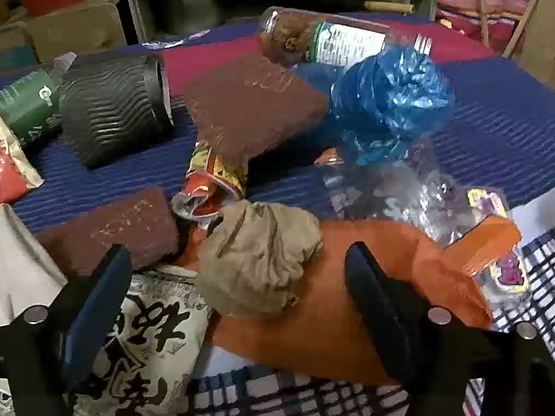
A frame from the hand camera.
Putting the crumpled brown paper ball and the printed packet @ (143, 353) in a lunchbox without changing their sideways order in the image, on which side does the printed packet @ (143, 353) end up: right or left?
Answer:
Left
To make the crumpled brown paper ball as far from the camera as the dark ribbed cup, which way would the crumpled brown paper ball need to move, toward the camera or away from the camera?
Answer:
Away from the camera
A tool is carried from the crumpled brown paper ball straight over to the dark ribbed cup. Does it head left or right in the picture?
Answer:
Left
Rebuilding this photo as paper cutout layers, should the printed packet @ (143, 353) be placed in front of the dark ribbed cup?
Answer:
Yes
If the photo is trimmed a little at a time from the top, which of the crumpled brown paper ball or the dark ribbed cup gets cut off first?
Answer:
The dark ribbed cup
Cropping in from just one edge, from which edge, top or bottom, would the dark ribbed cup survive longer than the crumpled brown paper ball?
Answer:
Bottom
